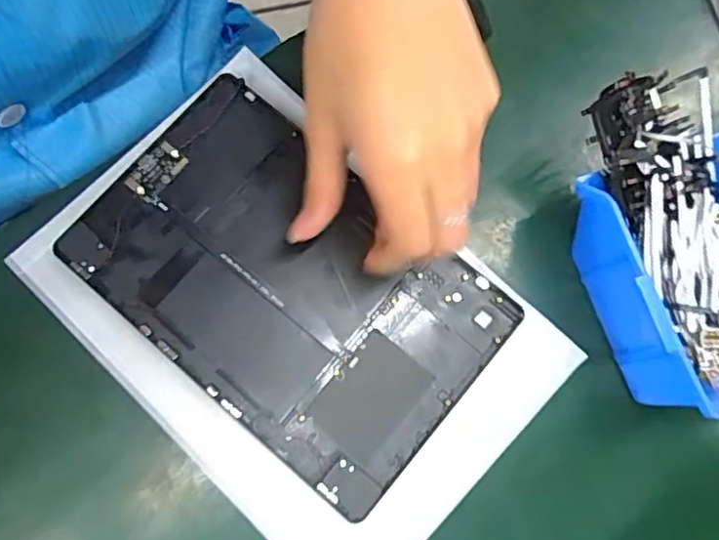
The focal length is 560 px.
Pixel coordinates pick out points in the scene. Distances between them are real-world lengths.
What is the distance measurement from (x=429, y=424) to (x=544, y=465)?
7.4 cm

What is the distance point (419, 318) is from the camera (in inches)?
13.35

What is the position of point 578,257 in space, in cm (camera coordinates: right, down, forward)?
(12.8, -0.7, 35.6)

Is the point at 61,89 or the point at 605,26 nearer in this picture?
the point at 61,89

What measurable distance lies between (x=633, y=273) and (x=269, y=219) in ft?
0.65

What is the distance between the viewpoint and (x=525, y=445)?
34.2 centimetres

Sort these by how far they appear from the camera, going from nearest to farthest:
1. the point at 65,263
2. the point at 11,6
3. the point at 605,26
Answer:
the point at 11,6 → the point at 65,263 → the point at 605,26

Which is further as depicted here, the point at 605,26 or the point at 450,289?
the point at 605,26

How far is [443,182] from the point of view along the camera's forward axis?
0.863 feet

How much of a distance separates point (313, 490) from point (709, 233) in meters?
0.27

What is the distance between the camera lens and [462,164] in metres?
0.26

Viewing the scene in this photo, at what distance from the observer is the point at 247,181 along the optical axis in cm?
34.7

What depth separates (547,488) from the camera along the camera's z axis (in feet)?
1.10

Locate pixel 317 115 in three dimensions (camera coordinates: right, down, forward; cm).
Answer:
(-2.1, -7.2, 26.8)

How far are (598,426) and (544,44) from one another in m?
0.24

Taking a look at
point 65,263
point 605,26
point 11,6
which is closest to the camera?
point 11,6

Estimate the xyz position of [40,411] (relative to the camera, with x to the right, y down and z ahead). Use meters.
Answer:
(-0.193, 0.086, 0.319)

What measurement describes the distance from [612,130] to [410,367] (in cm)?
16.8

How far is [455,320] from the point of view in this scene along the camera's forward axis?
1.119 feet

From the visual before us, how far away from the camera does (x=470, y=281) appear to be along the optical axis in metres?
0.35

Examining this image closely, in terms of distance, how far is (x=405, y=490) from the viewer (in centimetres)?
31.5

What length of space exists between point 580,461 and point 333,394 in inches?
5.96

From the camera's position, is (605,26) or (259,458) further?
(605,26)
